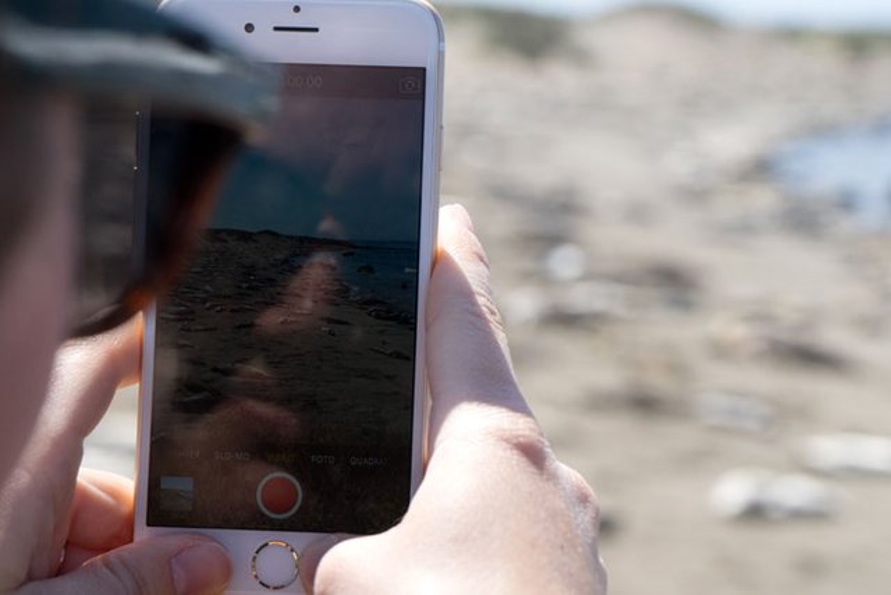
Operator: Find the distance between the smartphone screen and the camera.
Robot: about 17.3 in
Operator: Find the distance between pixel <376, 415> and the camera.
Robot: about 17.4 in
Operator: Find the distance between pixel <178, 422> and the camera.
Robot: about 17.2 in
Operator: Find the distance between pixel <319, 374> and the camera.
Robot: about 17.3 in
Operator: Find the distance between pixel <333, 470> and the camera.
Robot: about 17.3 in
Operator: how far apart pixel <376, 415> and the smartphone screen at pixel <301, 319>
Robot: about 1.1 in
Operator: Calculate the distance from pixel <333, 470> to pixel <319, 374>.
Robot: about 0.8 in
